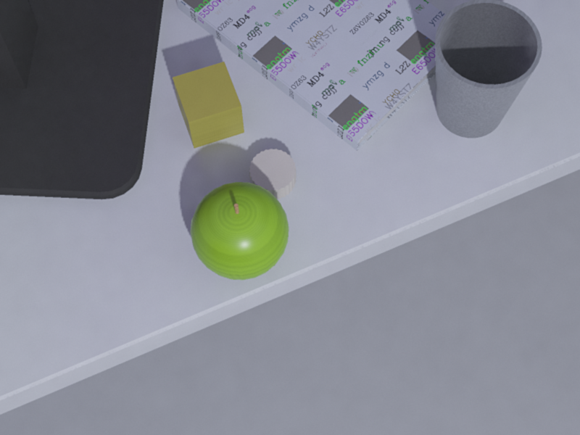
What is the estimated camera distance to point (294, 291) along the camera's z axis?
1.400 metres

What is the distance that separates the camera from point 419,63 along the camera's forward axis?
751mm

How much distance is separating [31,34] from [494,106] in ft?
1.115

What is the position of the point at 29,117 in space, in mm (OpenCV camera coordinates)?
(-188, -72, 742)

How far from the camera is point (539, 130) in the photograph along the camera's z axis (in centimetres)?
74.3

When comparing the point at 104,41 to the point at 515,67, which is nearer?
the point at 515,67

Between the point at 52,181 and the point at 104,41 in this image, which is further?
the point at 104,41

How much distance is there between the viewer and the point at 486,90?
2.172ft

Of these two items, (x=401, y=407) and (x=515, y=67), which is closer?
(x=515, y=67)

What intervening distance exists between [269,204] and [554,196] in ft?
2.888

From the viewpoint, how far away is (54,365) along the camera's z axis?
67.6 centimetres

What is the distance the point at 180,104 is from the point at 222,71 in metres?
0.037

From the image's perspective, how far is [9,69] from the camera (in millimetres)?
729

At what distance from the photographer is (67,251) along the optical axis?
70.9 centimetres

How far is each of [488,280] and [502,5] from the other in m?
0.763

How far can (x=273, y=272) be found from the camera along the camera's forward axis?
70.1 cm

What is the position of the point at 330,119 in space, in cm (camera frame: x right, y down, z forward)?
(2.9, -7.0, 73.4)
